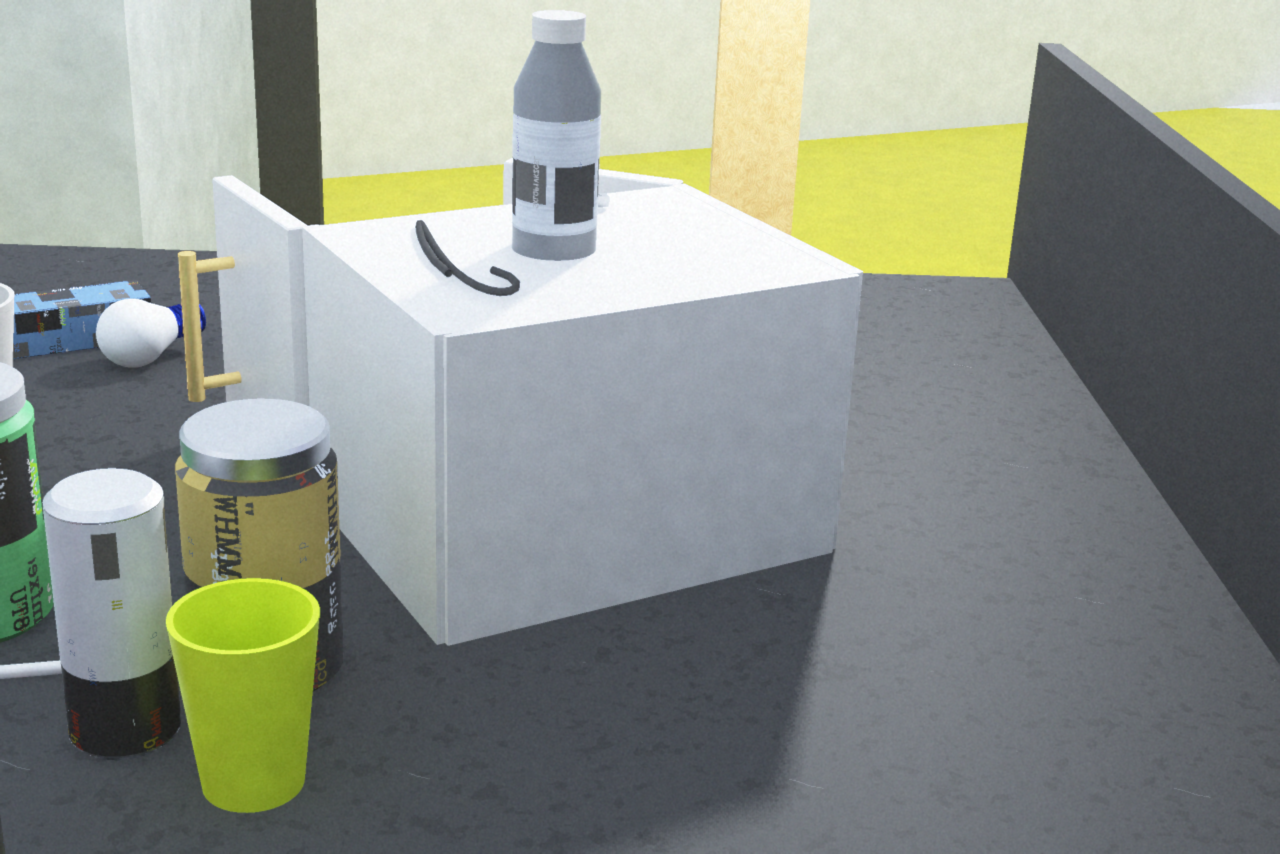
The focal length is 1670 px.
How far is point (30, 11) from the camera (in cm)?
203.2
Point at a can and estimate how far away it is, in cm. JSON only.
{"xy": [113, 612], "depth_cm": 76.7}
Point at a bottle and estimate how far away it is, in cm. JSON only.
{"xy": [556, 143], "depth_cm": 93.3}
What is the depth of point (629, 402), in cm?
91.2
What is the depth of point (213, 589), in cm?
77.7
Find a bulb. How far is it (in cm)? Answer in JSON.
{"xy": [139, 331], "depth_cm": 123.2}
